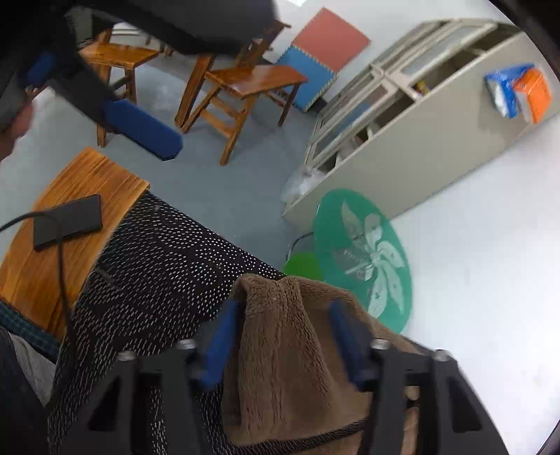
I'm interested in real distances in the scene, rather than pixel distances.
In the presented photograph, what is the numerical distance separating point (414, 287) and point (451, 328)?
0.837ft

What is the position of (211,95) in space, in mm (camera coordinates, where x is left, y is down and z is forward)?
(435, -926, 1073)

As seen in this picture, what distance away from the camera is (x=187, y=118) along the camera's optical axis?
1.17 meters

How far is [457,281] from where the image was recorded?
582 millimetres

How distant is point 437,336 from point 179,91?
2225 mm

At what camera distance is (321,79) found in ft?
5.90

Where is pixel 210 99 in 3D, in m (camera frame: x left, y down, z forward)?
(0.452, -0.913, 1.105)

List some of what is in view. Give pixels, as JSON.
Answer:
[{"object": "beige cabinet", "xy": [402, 116]}, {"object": "garment", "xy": [287, 350]}, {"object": "wooden stool", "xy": [52, 245]}]

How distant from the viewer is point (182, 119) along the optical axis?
1157mm

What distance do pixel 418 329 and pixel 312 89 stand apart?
2.37 meters

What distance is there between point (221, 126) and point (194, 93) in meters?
0.30

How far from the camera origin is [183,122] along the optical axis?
3.846 ft

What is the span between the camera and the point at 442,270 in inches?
26.11

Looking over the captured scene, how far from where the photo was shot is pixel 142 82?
1.15 meters

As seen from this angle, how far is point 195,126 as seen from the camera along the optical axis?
121.8 cm
